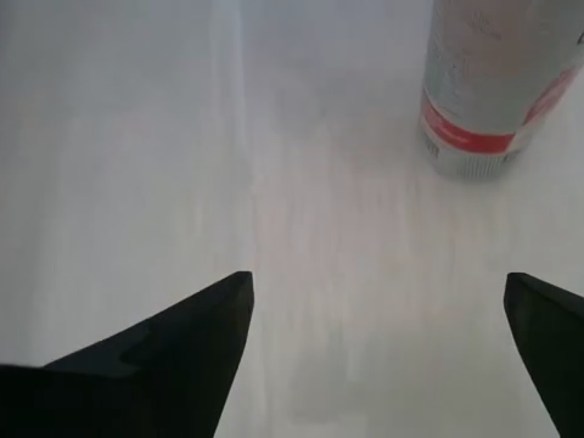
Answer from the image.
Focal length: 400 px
ok so the spot at (156, 138) and the spot at (413, 399), which one is further away from the camera in this shot
(A) the spot at (156, 138)
(B) the spot at (413, 399)

A

Depth estimate for the spot at (389, 63), please.
(A) 1368 millimeters
(B) 225 millimeters
(C) 750 millimeters
(D) 411 millimeters

B

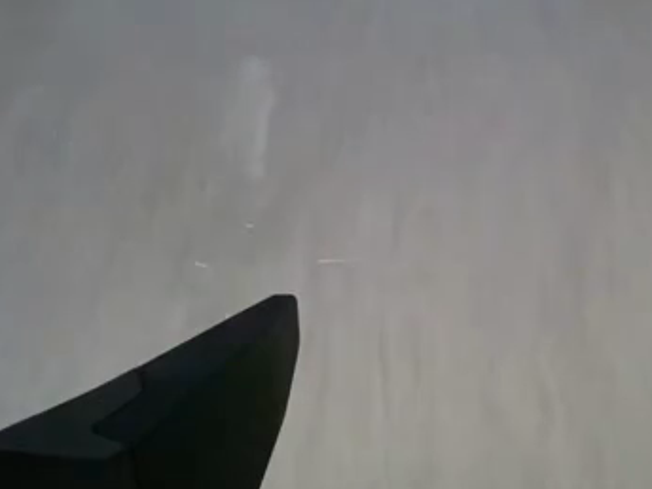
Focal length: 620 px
ok so the spot at (601, 209) and the spot at (10, 230), which one is further away from the camera in this shot
(A) the spot at (10, 230)
(B) the spot at (601, 209)

A

Depth estimate for the spot at (524, 349), please.
(A) 172 millimeters
(B) 294 millimeters

A

